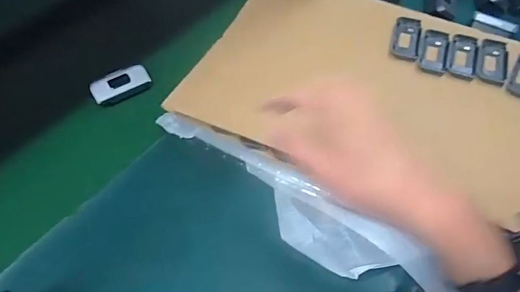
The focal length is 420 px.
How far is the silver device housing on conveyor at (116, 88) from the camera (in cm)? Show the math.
Opposite edges: (92, 97), (148, 73)
True size ≈ 8.3 cm
Apparent size = sqrt((148 - 92)^2 + (97 - 73)^2) = 61 px
Distance = focal length * true size / apparent size = 420 * 8.3 / 61 = 57.1 cm
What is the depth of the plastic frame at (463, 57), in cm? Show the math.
Opposite edges: (465, 35), (459, 78)
True size ≈ 5.8 cm
Apparent size = sqrt((465 - 459)^2 + (78 - 35)^2) = 43 px
Distance = focal length * true size / apparent size = 420 * 5.8 / 43 = 56.7 cm
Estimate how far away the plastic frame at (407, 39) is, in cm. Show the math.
Opposite edges: (409, 17), (402, 60)
True size ≈ 5.8 cm
Apparent size = sqrt((409 - 402)^2 + (60 - 17)^2) = 44 px
Distance = focal length * true size / apparent size = 420 * 5.8 / 44 = 55.4 cm
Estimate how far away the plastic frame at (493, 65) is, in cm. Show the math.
Opposite edges: (491, 39), (491, 84)
True size ≈ 6.0 cm
Apparent size = 84 - 39 = 45 px
Distance = focal length * true size / apparent size = 420 * 6.0 / 45 = 56.0 cm
